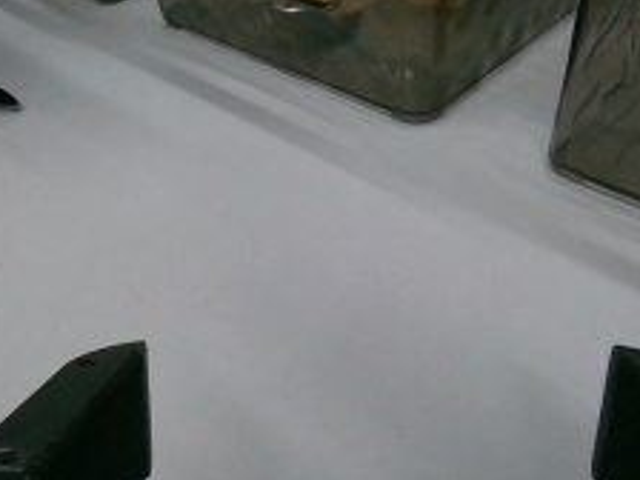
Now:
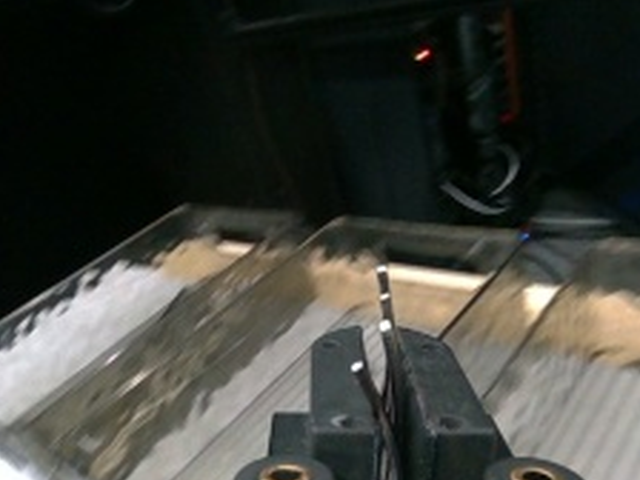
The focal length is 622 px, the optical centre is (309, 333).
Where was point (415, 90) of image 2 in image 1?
out of view
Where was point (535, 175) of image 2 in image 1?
out of view
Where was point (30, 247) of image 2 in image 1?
out of view
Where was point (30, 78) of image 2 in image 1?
out of view
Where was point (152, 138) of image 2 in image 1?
out of view
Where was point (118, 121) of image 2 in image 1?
out of view
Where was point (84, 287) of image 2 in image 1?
out of view
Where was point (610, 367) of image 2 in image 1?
out of view
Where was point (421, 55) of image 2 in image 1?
out of view
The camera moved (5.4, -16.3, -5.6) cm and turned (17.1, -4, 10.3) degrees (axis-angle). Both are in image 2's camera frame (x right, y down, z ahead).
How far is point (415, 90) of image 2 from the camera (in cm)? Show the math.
Match in image 1: out of view, so can't triangulate
Depth by eye ≈ 135.8 cm
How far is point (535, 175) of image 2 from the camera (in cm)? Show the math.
Match in image 1: out of view, so can't triangulate
Depth by eye ≈ 183.4 cm
